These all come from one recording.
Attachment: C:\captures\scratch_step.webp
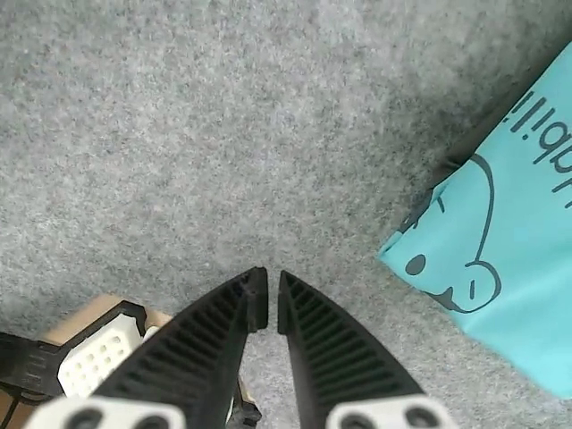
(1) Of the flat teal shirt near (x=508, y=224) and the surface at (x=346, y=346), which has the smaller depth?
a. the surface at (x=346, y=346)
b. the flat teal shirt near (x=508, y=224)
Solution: a
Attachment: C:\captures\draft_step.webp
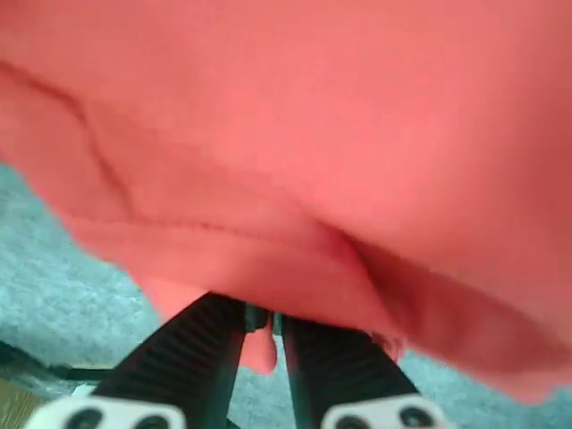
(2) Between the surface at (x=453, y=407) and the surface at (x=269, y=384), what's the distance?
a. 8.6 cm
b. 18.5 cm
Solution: a
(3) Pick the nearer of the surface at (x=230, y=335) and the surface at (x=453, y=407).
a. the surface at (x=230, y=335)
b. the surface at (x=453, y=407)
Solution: a
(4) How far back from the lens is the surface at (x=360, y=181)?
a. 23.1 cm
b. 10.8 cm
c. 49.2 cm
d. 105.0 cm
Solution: b
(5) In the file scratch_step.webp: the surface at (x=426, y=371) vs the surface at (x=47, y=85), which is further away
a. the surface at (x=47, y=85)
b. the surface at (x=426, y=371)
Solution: b
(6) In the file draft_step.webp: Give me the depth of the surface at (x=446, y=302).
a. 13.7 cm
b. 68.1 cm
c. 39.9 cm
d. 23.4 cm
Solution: a
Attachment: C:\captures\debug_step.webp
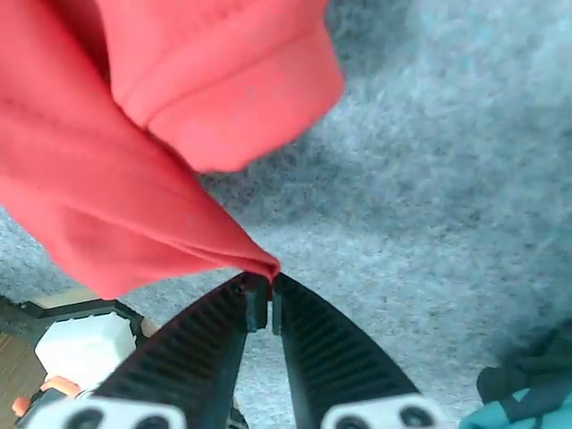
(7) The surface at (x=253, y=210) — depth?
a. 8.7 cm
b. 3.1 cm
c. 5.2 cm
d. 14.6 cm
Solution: d
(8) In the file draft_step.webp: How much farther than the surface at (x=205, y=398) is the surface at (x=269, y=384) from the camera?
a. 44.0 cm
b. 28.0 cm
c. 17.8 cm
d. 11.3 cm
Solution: d
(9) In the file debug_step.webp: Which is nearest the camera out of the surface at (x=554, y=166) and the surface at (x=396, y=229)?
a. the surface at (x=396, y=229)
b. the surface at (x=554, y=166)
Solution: b
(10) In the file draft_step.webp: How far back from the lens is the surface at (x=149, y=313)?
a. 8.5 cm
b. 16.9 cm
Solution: b
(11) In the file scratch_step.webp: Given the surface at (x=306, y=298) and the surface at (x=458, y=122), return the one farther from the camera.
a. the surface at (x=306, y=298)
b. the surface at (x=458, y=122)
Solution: b
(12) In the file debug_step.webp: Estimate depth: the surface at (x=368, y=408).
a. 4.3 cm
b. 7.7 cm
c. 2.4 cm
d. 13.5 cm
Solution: b
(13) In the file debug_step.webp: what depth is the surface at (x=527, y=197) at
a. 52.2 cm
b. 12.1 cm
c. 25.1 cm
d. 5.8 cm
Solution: b
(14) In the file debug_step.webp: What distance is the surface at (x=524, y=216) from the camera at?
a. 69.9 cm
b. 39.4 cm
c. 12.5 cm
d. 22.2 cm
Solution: c
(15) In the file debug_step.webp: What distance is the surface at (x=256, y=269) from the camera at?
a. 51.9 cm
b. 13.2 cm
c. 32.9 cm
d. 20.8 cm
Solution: b
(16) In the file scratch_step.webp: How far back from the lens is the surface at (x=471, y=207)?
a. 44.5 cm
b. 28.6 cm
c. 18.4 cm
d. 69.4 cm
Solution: c
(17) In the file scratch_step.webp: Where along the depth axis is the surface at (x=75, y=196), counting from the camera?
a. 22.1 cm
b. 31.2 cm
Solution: a
